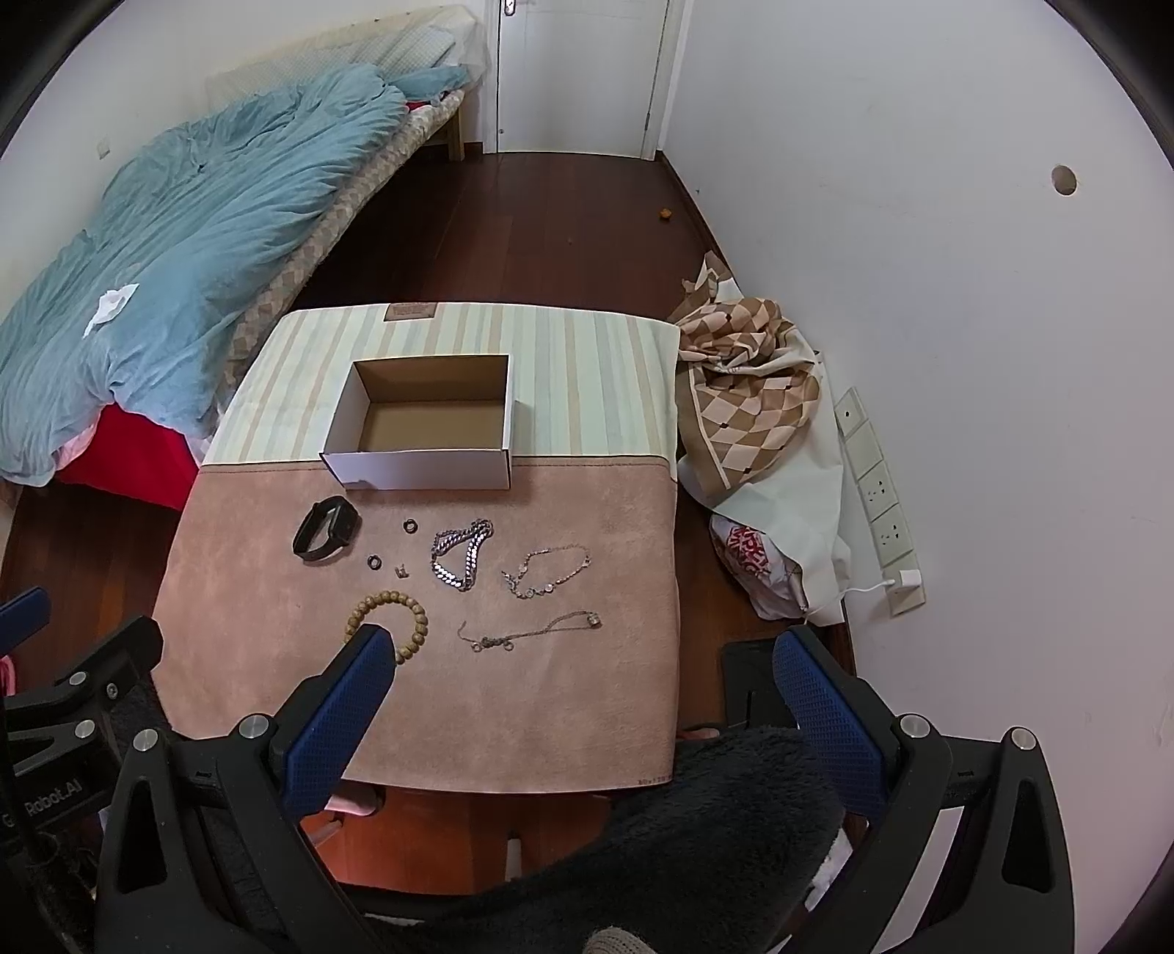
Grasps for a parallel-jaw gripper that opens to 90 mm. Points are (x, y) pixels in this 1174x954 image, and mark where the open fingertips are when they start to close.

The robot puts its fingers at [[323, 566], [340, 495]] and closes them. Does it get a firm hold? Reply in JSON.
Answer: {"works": false, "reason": "blocked"}

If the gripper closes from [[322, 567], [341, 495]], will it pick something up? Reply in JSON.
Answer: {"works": false, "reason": "blocked"}

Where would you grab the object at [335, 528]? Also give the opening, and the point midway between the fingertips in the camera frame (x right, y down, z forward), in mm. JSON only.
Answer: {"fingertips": [[297, 522], [361, 538]], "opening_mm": 80, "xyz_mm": [-254, 31, 398]}

